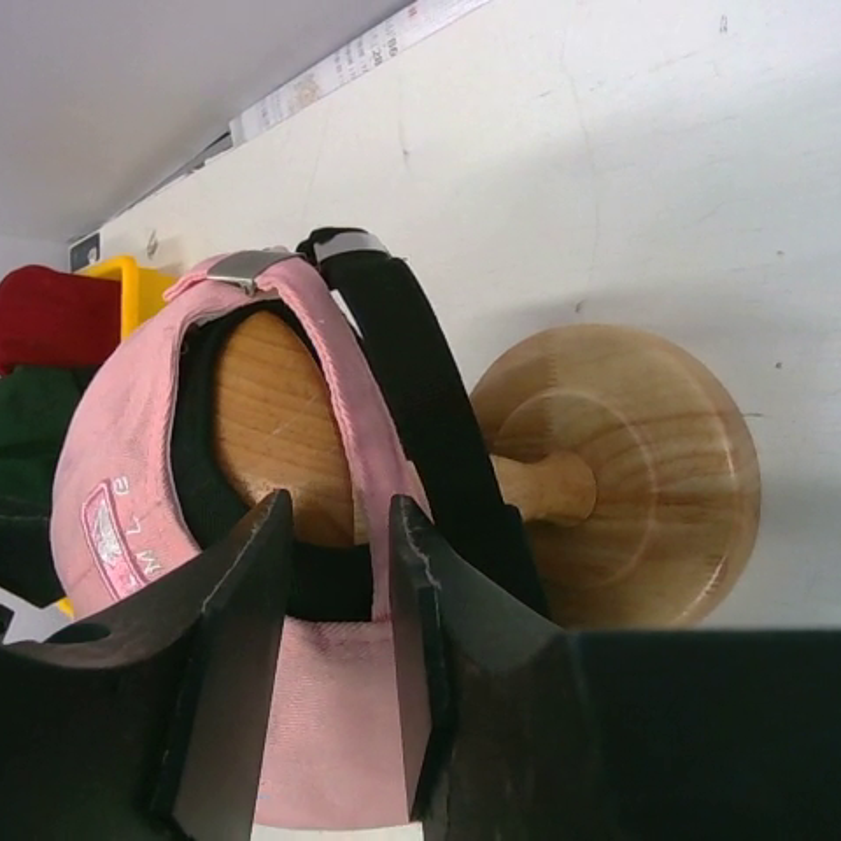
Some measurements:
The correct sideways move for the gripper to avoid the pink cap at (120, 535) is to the right.
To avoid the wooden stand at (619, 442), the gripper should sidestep left.
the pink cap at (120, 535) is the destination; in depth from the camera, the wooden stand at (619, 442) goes closer
